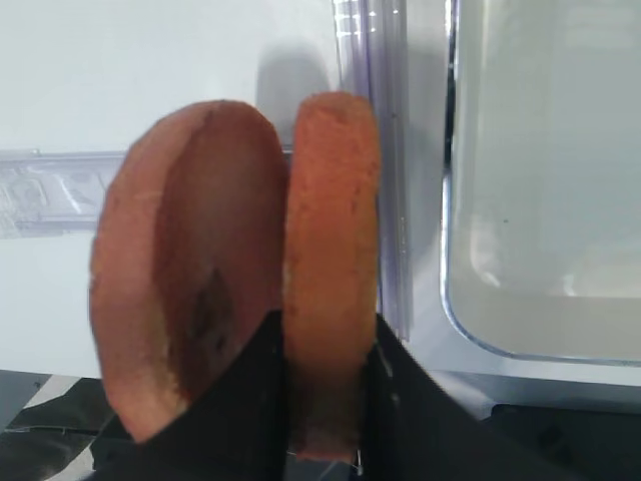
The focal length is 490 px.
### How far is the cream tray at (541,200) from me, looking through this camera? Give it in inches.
6.7

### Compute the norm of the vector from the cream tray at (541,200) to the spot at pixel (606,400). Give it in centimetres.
41.3

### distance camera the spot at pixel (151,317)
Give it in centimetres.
9.7

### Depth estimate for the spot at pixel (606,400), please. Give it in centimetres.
48.1

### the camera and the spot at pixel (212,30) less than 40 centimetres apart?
yep

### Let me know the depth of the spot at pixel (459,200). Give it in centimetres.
17.5

